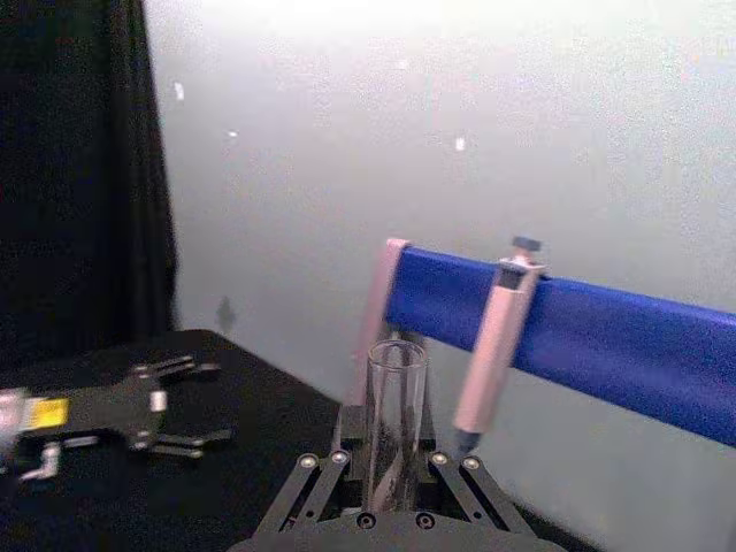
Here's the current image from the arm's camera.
**Question:** Find the distance between point (606, 97) and the camera. Give it in centimetres. Answer in JSON.
**Answer:** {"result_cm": 36}

**Question:** Where along the depth axis is point (221, 288), counting from the camera in centimetres? Answer in JSON.
**Answer:** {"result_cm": 87}

**Question:** What distance is point (228, 160) from the camera at in centimetres? Answer in JSON.
**Answer:** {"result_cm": 78}

**Question:** For point (635, 238) and point (491, 85), whose distance to the camera is larger? Answer in JSON.
**Answer:** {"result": "point (491, 85)"}

**Question:** Could you estimate how far point (239, 55) is from the camera in centimetres? Answer in JSON.
**Answer:** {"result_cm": 70}

